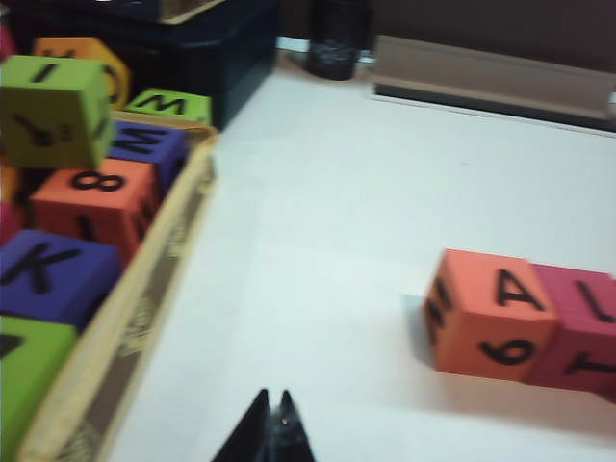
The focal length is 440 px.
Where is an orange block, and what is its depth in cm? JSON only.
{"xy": [488, 310], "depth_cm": 22.7}
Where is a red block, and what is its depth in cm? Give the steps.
Pixel: (578, 361)
Opposite edges: (569, 388), (580, 269)
Size in pixels = sqrt((580 - 569)**2 + (388 - 269)**2) = 120 px
Real size ~ 7.0 cm
Distance from the camera = focal length * real size / size in pixels = 440 * 7.0 / 120 = 25.7 cm
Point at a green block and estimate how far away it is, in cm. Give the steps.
Pixel: (56, 125)
Opposite edges: (57, 58), (57, 167)
Size in pixels = 167 - 58 = 109 px
Real size ~ 6.7 cm
Distance from the camera = focal length * real size / size in pixels = 440 * 6.7 / 109 = 27.0 cm
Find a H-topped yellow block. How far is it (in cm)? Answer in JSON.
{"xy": [61, 47], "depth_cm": 34.3}
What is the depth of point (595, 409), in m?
0.249
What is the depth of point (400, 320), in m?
0.284
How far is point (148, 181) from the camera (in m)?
0.284
